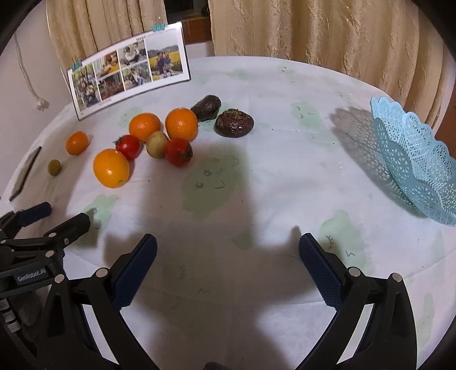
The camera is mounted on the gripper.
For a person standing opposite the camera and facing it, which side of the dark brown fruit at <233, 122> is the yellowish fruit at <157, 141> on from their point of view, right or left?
Right
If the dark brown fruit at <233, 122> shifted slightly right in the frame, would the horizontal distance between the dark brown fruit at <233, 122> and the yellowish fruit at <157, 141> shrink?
No
